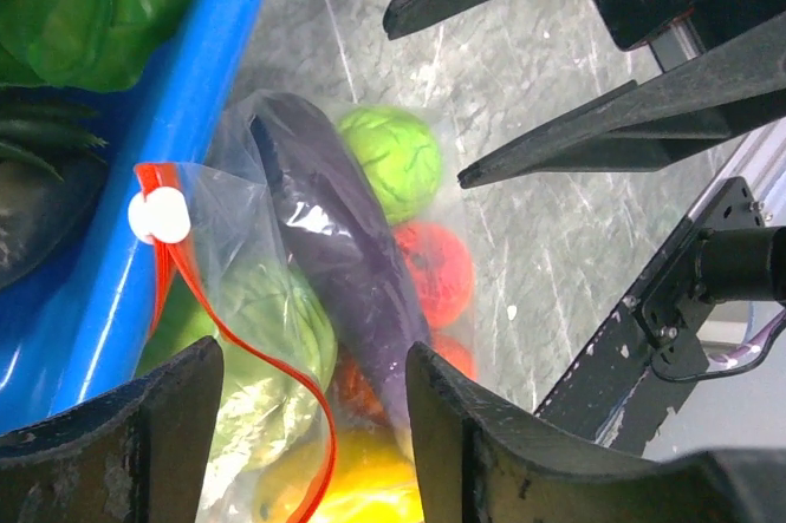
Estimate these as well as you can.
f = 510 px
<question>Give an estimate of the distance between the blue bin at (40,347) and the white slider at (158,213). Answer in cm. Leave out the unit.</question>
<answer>14.0</answer>
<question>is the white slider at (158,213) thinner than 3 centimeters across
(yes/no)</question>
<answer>yes</answer>
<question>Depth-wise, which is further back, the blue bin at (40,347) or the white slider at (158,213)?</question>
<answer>blue bin</answer>
